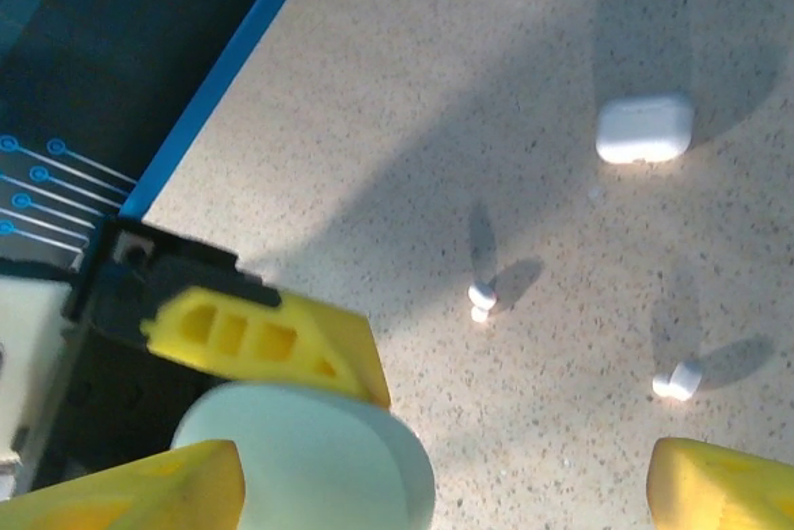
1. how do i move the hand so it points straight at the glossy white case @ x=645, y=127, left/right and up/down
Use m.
Right: 0.130m / up: 0.005m.
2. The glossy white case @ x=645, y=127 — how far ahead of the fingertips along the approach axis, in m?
Around 0.273m.
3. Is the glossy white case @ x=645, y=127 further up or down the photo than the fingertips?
Up.
